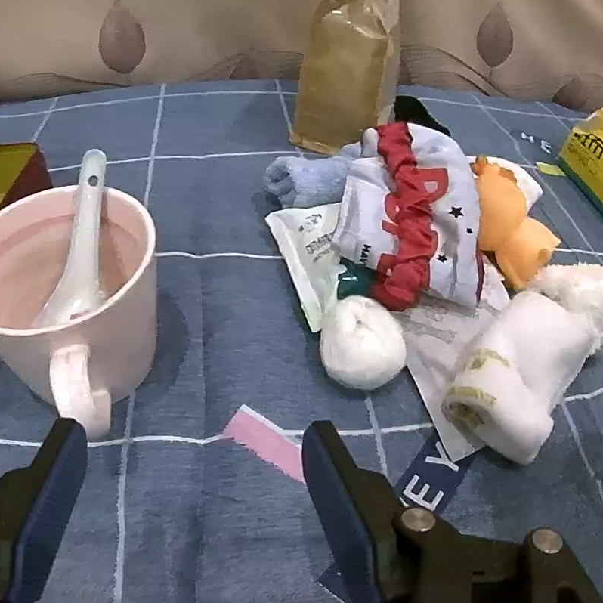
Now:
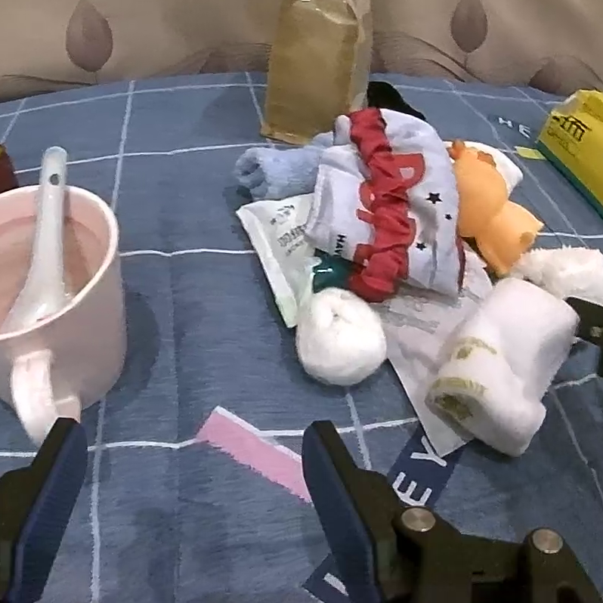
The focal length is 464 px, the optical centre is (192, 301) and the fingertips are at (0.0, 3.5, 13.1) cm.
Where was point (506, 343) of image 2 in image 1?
[519, 355]
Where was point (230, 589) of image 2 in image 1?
[248, 579]
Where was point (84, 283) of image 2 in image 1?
[121, 283]
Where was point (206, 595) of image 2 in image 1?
[225, 585]
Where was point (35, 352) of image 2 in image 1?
[74, 346]
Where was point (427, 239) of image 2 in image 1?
[448, 251]
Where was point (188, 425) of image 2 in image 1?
[214, 422]
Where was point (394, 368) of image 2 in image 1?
[411, 375]
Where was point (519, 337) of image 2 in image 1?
[532, 350]
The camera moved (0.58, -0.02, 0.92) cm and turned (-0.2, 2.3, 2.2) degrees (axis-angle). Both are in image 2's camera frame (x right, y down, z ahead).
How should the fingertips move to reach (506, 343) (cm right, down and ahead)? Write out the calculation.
In image 1: (519, 355)
Lens distortion: too large to triangulate
Depth by eye ≈ 17.8 cm
Right of the camera ≈ 14.5 cm
Down from the camera ≈ 1.9 cm
From the fingertips = (right, down, depth) − fingertips = (14.5, 1.9, 17.8) − (0.0, 3.5, 13.1) = (14.5, -1.6, 4.7) cm
Would the fingertips close on that exact spot? no
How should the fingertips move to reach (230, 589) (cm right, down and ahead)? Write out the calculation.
In image 1: (248, 579)
Lens distortion: too large to triangulate
Depth by eye ≈ 15.8 cm
Right of the camera ≈ 1.5 cm
Down from the camera ≈ 11.4 cm
From the fingertips = (right, down, depth) − fingertips = (1.5, 11.4, 15.8) − (0.0, 3.5, 13.1) = (1.5, 7.9, 2.7) cm
Would the fingertips close on that exact spot? no
